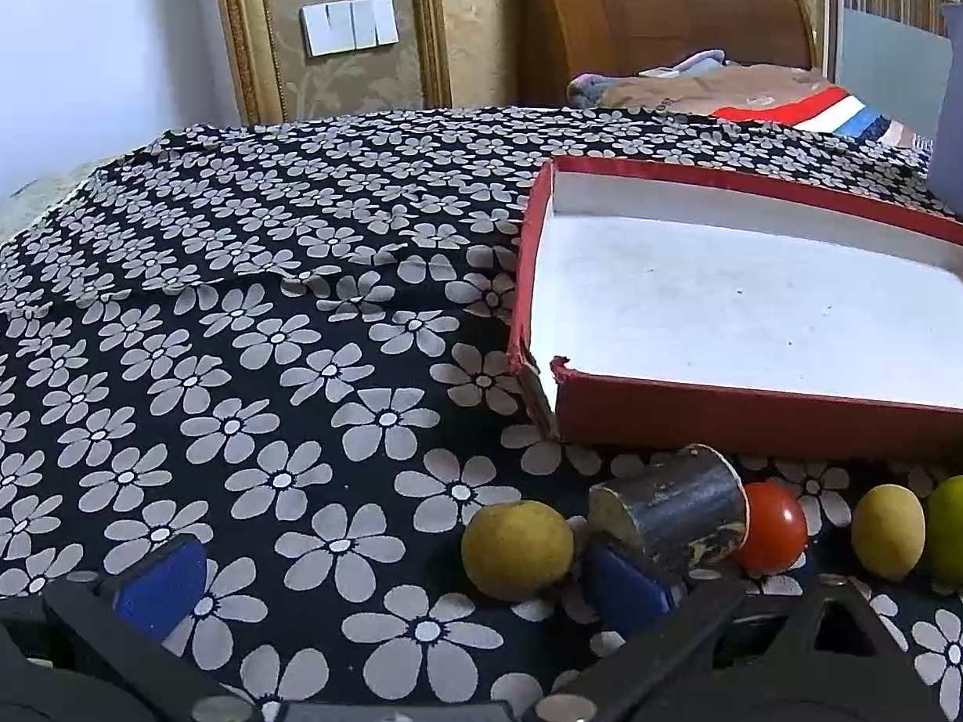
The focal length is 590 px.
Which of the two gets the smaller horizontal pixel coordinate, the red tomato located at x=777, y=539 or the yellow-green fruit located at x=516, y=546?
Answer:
the yellow-green fruit
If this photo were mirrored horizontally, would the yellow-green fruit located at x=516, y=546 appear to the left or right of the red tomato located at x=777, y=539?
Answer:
right
